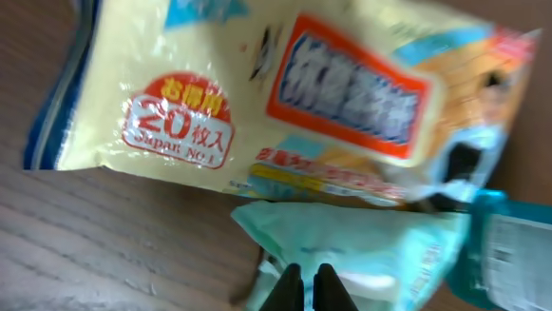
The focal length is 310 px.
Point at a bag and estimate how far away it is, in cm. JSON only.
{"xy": [338, 101], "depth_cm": 13.6}
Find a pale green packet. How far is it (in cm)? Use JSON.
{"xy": [390, 250], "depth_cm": 14.9}
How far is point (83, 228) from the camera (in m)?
0.13
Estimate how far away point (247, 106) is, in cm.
12.1
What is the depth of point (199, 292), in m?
0.15
